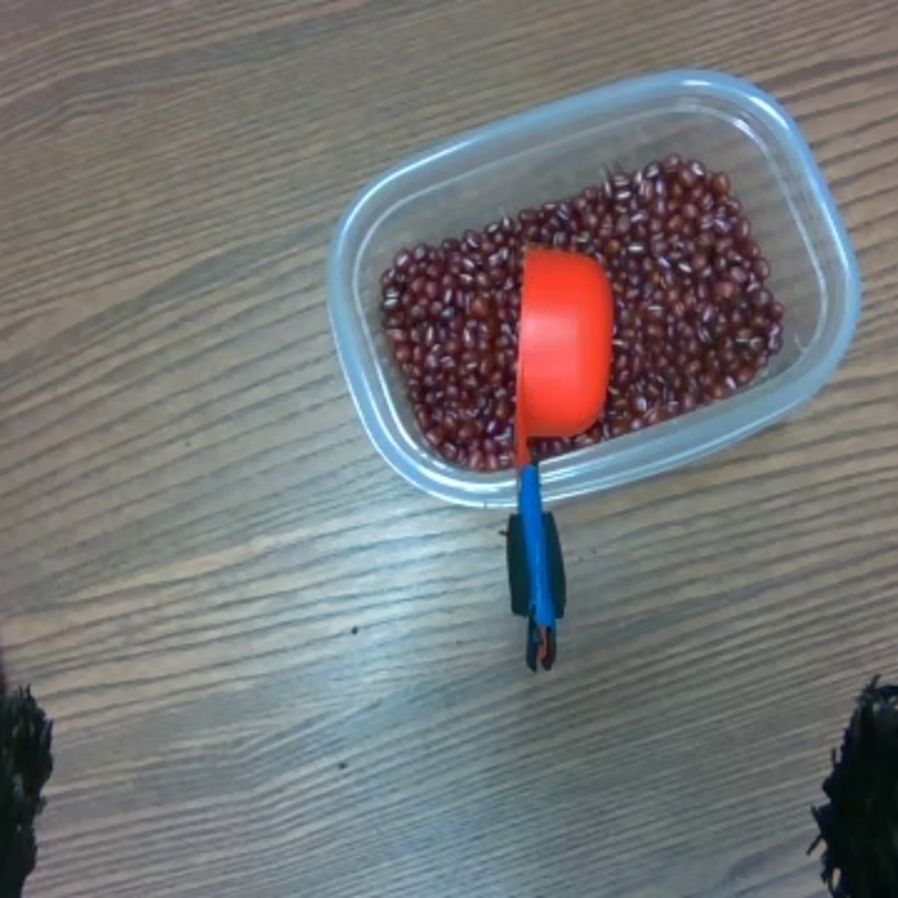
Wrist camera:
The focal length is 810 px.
End to end, the orange scoop at 564,320 spans about 0.058 metres.
